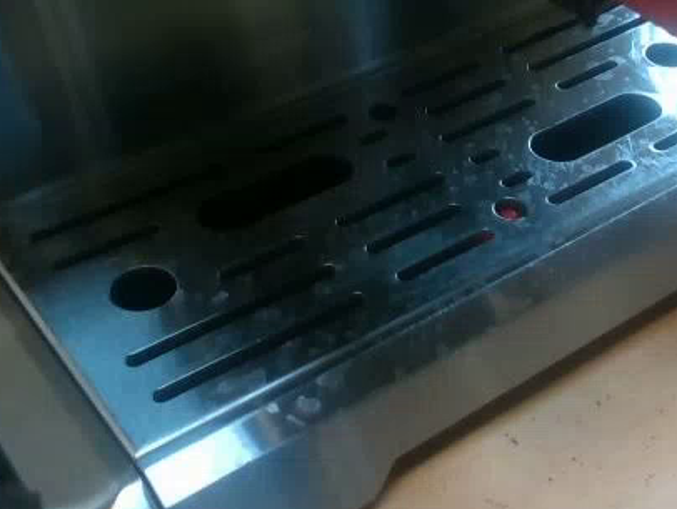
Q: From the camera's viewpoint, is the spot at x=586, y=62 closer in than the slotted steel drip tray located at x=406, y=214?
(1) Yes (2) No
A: (2) No
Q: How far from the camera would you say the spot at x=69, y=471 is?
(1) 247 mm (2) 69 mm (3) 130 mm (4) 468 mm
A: (1) 247 mm
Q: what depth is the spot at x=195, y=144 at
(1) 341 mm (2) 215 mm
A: (1) 341 mm
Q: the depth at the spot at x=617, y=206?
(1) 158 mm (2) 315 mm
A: (2) 315 mm
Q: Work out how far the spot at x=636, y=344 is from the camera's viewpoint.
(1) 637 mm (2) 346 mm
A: (2) 346 mm
